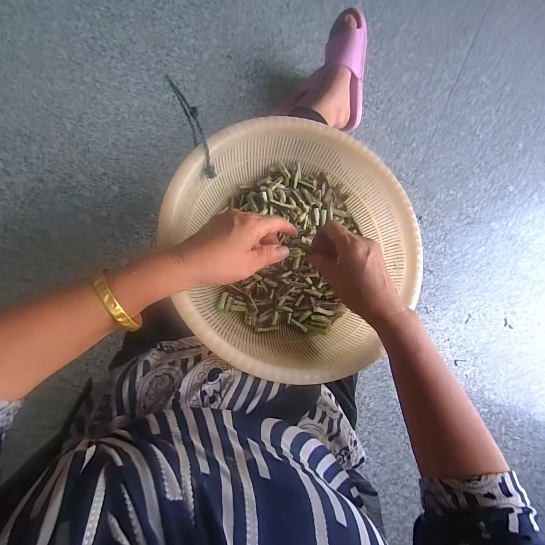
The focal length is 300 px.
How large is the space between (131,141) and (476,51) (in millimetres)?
1017

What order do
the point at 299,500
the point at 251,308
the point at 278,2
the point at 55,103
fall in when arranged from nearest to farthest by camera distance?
the point at 299,500 < the point at 251,308 < the point at 55,103 < the point at 278,2

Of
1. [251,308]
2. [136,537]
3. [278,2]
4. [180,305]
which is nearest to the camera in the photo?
[136,537]

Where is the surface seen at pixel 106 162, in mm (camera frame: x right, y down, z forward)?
(-390, -258, 702)

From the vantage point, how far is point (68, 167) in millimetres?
688

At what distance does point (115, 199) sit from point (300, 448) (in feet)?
2.192

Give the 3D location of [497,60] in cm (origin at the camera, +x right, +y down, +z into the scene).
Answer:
(67.1, -63.4, 89.2)

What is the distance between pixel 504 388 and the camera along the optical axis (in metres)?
0.799

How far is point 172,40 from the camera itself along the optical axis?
29.77 inches

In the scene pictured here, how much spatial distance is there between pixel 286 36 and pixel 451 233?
2.279 ft

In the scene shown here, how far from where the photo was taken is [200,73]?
759 millimetres

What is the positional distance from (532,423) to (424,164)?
30.19 inches

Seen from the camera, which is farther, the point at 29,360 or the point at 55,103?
the point at 55,103

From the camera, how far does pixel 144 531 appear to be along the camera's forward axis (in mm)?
143

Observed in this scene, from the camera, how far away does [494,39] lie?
898mm

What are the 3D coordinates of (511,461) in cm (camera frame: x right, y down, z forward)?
(64.1, 50.8, 80.3)

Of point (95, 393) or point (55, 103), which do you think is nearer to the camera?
point (95, 393)

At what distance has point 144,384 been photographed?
30.6 cm

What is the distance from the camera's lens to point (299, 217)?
403 mm

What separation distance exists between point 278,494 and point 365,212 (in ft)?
1.173

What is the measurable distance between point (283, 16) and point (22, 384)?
997 millimetres

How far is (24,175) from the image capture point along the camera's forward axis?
0.674m

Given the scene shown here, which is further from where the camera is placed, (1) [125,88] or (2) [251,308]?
(1) [125,88]
